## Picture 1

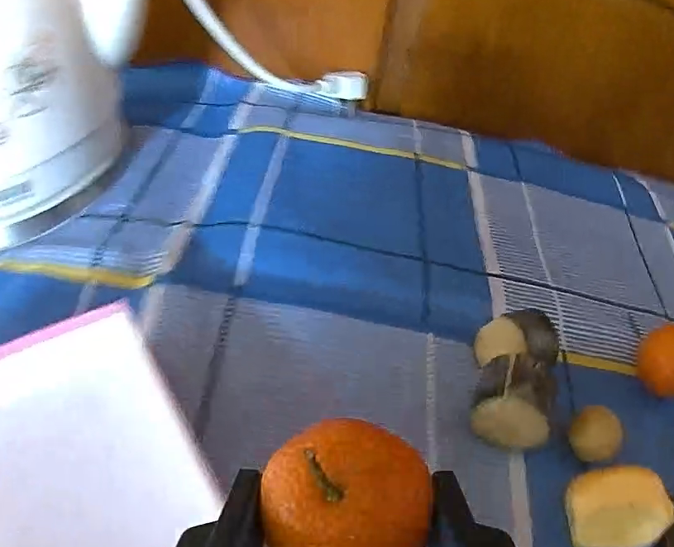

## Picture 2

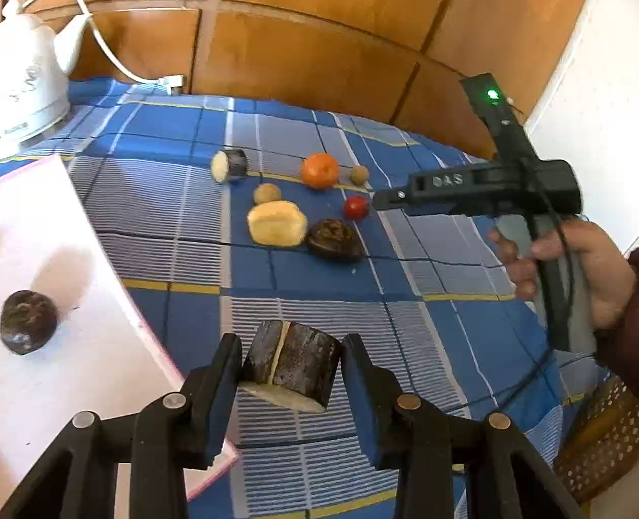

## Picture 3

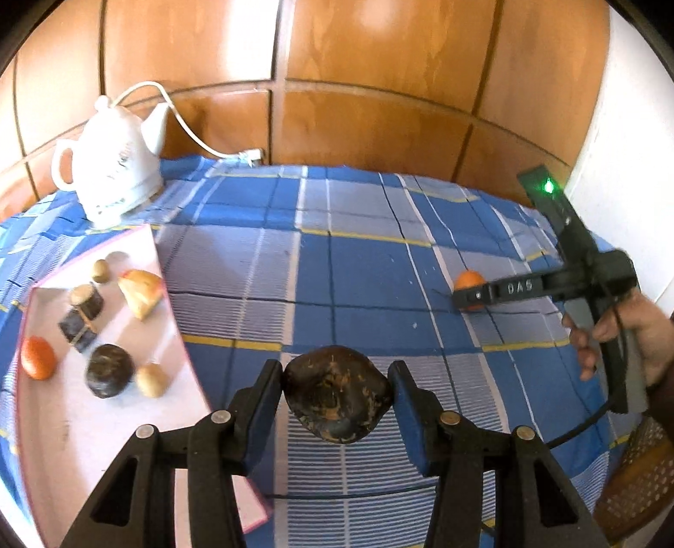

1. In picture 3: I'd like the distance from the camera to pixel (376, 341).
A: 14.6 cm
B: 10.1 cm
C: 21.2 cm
C
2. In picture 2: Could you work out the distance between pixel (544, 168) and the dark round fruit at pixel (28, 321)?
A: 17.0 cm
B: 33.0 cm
B
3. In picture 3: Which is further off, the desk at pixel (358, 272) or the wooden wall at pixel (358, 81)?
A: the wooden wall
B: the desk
A
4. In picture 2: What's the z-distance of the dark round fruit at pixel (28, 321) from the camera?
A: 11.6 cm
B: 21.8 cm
A
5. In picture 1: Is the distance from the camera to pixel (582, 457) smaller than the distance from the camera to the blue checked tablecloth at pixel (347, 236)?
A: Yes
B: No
A
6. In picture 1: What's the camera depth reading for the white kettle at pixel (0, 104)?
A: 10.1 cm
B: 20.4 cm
B
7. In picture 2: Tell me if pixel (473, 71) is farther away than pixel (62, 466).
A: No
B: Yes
B
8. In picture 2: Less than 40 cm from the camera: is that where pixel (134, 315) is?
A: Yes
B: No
A
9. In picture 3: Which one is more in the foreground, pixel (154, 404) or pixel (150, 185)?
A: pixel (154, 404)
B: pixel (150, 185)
A
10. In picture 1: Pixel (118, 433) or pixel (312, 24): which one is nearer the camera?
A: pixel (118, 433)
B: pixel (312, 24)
A
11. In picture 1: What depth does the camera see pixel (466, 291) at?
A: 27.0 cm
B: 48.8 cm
A
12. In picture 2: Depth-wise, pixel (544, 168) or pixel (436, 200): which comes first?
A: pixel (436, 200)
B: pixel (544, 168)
B
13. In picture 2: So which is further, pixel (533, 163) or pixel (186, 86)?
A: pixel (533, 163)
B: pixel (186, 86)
B
